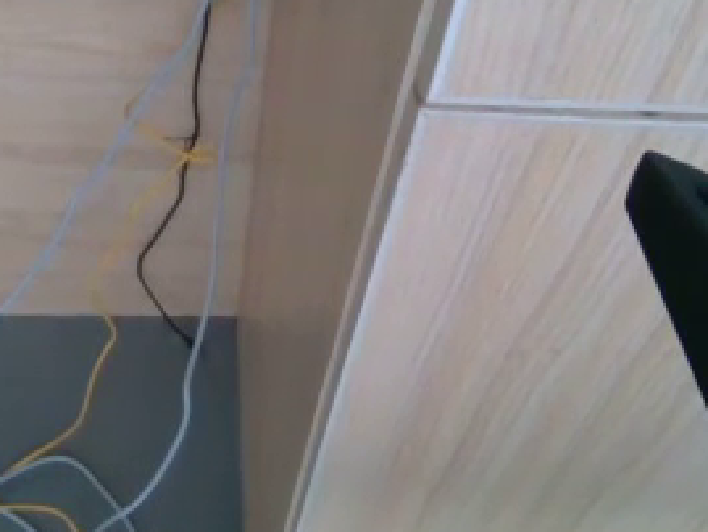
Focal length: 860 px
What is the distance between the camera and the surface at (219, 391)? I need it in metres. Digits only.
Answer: 1.137
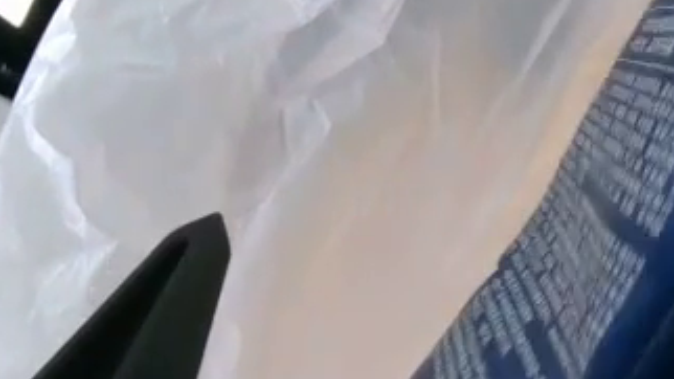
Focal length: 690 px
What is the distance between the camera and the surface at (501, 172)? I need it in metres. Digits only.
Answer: 0.180
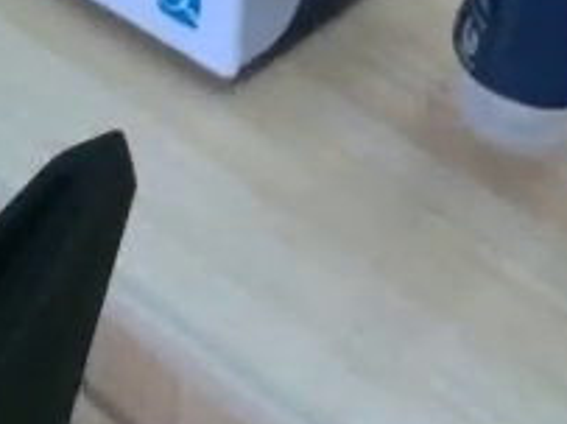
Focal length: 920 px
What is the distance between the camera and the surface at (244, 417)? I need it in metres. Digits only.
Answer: 0.250
